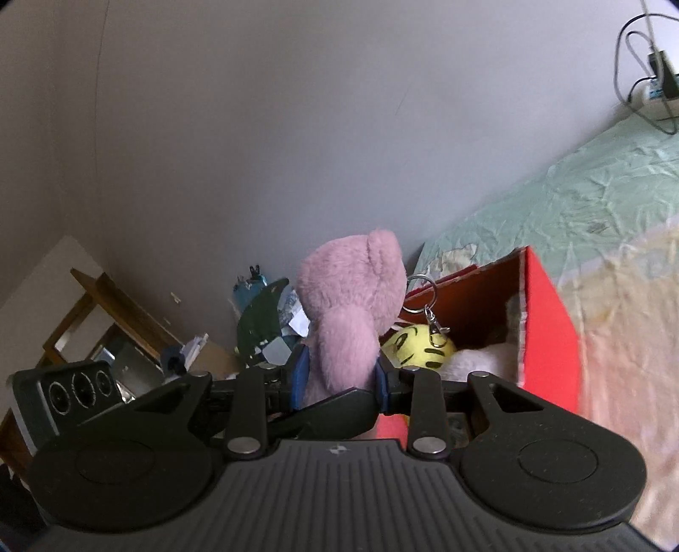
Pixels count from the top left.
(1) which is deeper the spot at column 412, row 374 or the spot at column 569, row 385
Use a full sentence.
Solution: Between the spot at column 412, row 374 and the spot at column 569, row 385, the more distant from the lens is the spot at column 569, row 385.
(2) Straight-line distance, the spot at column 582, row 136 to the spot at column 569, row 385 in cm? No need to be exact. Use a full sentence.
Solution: The spot at column 569, row 385 lies at a distance from the spot at column 582, row 136 of about 47 cm.
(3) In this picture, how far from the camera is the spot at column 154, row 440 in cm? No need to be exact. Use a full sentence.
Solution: The distance from the camera to the spot at column 154, row 440 comes out to 5 cm.
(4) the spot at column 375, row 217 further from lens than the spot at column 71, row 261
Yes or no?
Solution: no
